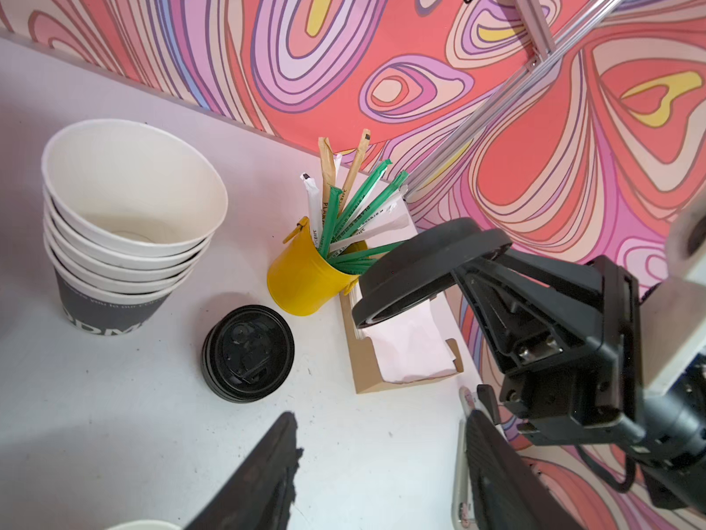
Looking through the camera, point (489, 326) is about 0.173 metres away.
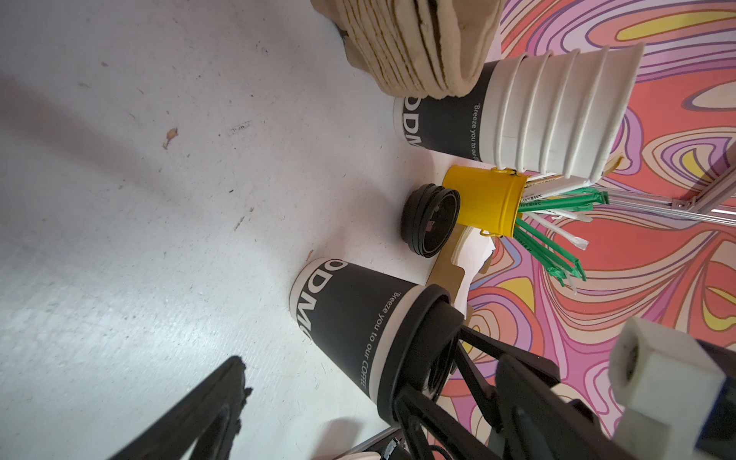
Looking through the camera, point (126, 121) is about 0.112 metres away.
